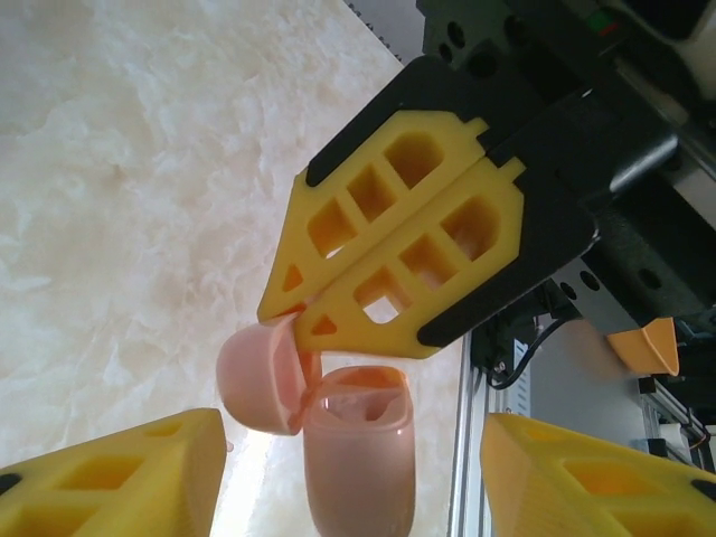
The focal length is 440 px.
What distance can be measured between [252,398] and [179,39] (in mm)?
357

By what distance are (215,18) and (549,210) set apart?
0.395 metres

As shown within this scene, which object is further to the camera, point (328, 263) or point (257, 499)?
point (257, 499)

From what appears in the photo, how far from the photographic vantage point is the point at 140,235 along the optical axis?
0.278 m

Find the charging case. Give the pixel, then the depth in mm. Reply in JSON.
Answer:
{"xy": [360, 471], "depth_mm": 77}

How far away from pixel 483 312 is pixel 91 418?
22.9cm

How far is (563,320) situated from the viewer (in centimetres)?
46.5

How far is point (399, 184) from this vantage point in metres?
0.092

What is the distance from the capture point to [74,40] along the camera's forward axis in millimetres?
288

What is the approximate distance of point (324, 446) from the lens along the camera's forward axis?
7.8 centimetres

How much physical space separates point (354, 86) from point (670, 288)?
0.445 m

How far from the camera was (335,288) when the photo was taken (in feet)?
0.320

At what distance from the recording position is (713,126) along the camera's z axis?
8.2 centimetres

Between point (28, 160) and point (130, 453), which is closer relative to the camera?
point (130, 453)

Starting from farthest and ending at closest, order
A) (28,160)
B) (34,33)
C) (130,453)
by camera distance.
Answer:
(34,33), (28,160), (130,453)

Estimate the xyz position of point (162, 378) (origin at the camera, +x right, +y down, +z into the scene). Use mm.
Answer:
(-112, 63, 260)

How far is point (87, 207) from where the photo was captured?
0.262 metres

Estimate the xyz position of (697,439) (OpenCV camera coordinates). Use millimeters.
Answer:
(717, 345, 900)
